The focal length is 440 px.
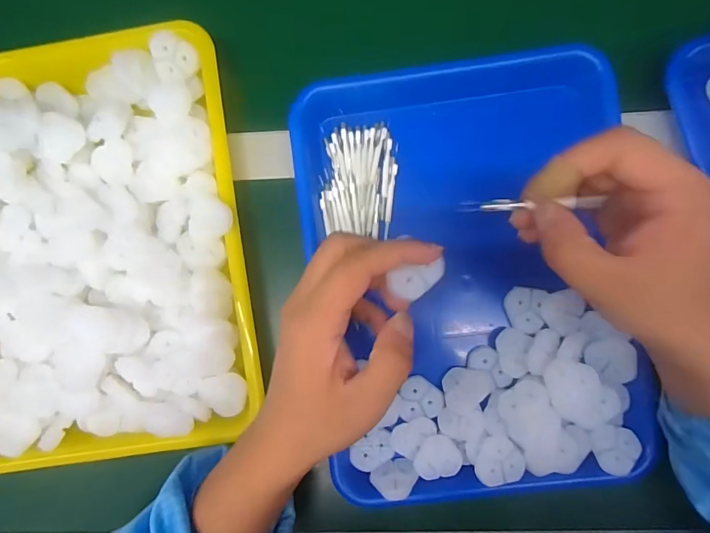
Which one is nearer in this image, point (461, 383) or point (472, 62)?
point (461, 383)

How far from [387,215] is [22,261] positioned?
0.28 meters

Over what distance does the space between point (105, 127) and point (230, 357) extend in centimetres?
20.9

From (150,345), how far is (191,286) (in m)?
0.06

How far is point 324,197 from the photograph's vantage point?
35.9 centimetres

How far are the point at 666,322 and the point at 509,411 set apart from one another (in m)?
0.13

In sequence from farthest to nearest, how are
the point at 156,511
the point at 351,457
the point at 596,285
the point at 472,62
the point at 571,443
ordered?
the point at 472,62 → the point at 351,457 → the point at 571,443 → the point at 156,511 → the point at 596,285

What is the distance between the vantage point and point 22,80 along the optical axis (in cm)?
39.0

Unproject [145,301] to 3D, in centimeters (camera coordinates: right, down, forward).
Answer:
(-16.5, 2.9, 35.0)

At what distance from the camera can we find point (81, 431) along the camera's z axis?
35.2 centimetres

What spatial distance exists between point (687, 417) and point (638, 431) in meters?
0.06

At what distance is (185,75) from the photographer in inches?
14.63

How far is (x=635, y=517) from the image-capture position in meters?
0.35

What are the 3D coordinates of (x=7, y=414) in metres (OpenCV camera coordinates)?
(-0.276, 0.119, 0.348)

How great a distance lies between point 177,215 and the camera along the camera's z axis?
350 mm

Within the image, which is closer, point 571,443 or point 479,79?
point 571,443

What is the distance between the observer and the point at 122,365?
13.41 inches

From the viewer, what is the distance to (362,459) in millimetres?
335

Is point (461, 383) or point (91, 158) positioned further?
point (91, 158)

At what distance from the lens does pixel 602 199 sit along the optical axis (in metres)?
0.25

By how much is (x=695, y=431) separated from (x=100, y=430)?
1.412ft

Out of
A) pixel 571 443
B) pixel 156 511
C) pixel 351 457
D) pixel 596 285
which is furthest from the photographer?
pixel 351 457

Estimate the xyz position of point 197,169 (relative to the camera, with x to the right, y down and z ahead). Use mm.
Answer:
(-127, -77, 367)
